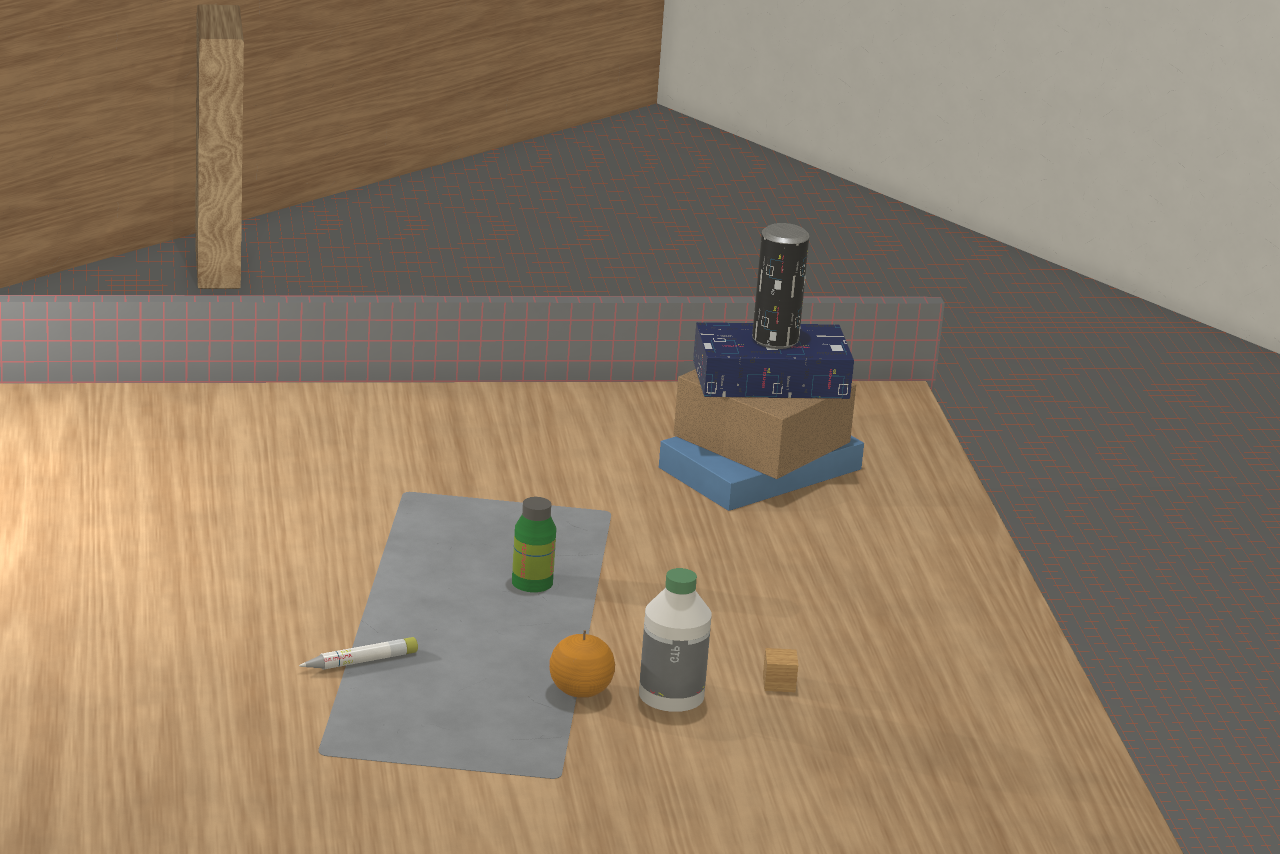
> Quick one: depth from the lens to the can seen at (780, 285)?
~11.2 feet
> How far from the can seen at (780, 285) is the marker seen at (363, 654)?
~2.2 feet
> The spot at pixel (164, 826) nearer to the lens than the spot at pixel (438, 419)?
yes
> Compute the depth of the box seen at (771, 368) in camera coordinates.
~11.3 feet
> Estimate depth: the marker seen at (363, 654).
~10.1 feet
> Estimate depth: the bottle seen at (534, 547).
~10.6 feet
